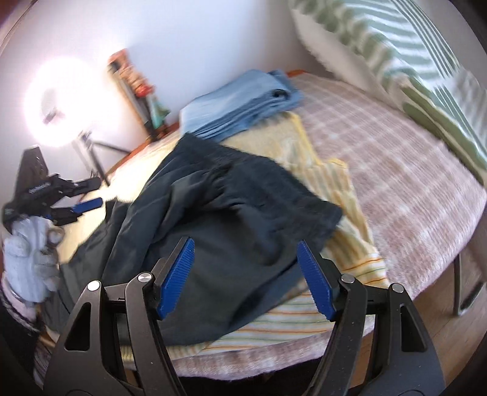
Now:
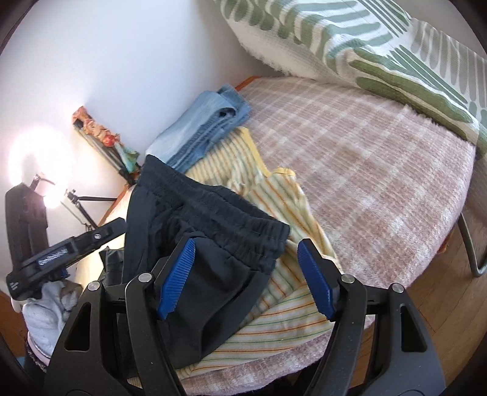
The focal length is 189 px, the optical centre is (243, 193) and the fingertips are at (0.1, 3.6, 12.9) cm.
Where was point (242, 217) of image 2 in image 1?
[295, 194]
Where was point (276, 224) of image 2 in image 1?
[333, 206]
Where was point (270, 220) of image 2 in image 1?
[327, 202]
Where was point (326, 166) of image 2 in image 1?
[371, 170]
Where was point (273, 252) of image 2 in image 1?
[327, 232]
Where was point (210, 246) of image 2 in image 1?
[256, 216]
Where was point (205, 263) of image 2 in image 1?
[249, 232]
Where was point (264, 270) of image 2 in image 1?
[315, 248]
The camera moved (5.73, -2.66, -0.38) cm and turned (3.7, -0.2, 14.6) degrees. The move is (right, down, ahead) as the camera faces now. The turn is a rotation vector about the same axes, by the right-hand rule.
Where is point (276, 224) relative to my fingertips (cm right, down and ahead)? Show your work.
Same point in image 1: (333, 206)
Lens distortion: too large to triangulate
Depth ≈ 16.6 cm
Right of the camera = (x - centre x) × depth / focal length = (276 - 243) × 16.6 / 189 = 2.9 cm
Down from the camera = (y - centre y) × depth / focal length = (224 - 193) × 16.6 / 189 = 2.7 cm
Offset = (right, down, depth) - fingertips = (2.9, 2.7, 16.6) - (0.1, 3.6, 12.9) = (2.8, -0.9, 3.7) cm
If I closed now, would that point be between the fingertips? no
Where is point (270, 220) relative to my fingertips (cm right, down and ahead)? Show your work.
Same point in image 1: (327, 202)
Lens distortion: too large to triangulate
Depth ≈ 17.2 cm
Right of the camera = (x - centre x) × depth / focal length = (270 - 243) × 17.2 / 189 = 2.5 cm
Down from the camera = (y - centre y) × depth / focal length = (220 - 193) × 17.2 / 189 = 2.5 cm
Offset = (right, down, depth) - fingertips = (2.5, 2.5, 17.2) - (0.1, 3.6, 12.9) = (2.4, -1.1, 4.3) cm
If I closed now, would that point be between the fingertips? no
